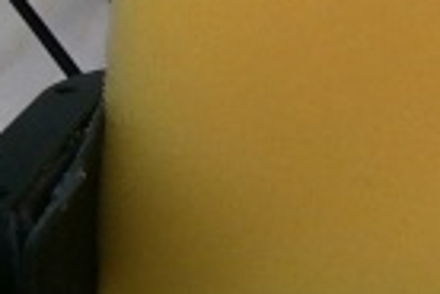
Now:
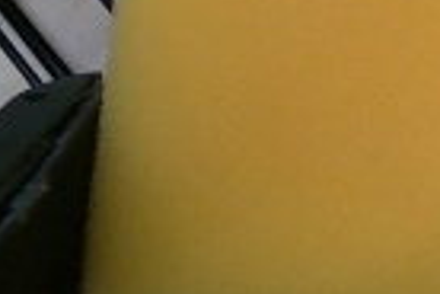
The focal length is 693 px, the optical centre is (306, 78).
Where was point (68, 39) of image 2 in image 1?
hidden
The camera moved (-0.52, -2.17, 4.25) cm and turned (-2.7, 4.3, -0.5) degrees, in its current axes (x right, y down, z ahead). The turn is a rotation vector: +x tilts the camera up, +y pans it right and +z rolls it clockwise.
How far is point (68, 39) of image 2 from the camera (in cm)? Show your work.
Match in image 1: hidden, so can't triangulate
Depth ~ 15.6 cm
